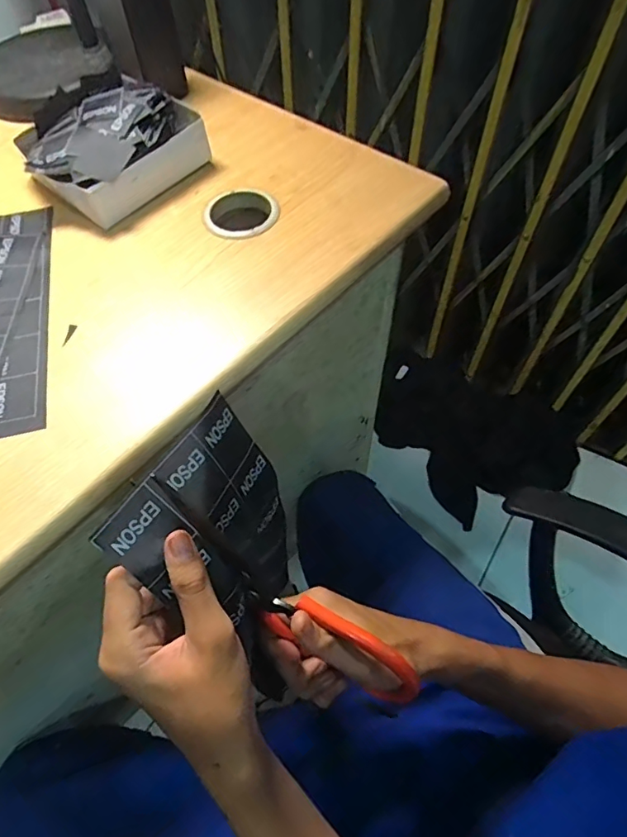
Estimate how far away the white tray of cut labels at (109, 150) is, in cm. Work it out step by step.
Endpoints: (50, 191), (182, 102)
True size ~ 14.7 cm
Size in pixels = sqrt((182 - 50)**2 + (191 - 102)**2) = 159 px
Focal length ~ 510 px
Distance from the camera = focal length * true size / size in pixels = 510 * 14.7 / 159 = 47.2 cm
